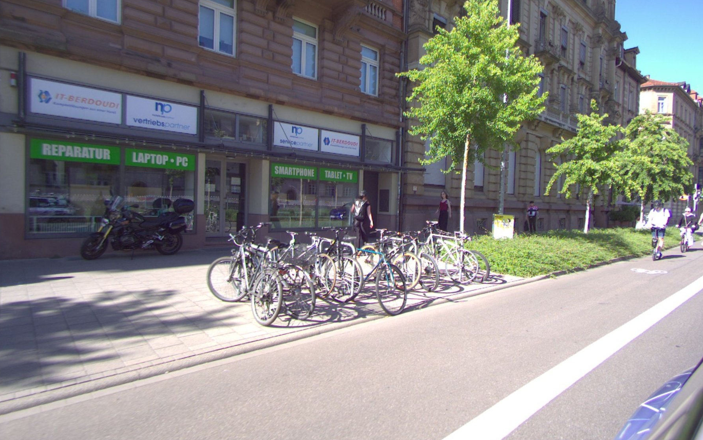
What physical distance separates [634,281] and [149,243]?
1074 cm

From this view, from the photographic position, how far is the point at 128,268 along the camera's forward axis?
732 cm

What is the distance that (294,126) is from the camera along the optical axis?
12.1 m

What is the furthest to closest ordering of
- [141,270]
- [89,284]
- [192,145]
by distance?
[192,145]
[141,270]
[89,284]

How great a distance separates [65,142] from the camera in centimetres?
834

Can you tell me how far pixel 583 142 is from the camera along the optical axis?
17919 mm

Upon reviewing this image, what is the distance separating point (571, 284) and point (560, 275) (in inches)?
48.9

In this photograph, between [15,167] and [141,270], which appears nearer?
[141,270]

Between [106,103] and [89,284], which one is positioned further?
[106,103]

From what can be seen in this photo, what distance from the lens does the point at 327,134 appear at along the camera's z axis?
42.6ft

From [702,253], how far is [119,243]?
63.4 ft

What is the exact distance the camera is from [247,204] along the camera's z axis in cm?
1210

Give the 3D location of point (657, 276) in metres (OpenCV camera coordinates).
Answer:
(7.22, 1.27, 9.55)

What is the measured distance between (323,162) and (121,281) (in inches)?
302

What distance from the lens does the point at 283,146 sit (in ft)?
39.0

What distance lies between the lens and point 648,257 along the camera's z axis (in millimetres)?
13817

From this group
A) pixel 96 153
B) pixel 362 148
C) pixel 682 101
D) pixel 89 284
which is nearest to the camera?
pixel 89 284

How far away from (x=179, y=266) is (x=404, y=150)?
10212 millimetres

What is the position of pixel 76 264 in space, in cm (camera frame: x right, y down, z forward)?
(-533, 83, 747)

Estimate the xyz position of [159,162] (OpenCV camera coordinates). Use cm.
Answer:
(-481, -139, 964)

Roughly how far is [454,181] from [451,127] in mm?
6685

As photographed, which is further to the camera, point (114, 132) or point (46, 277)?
point (114, 132)

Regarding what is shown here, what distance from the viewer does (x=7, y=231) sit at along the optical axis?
7.74 m
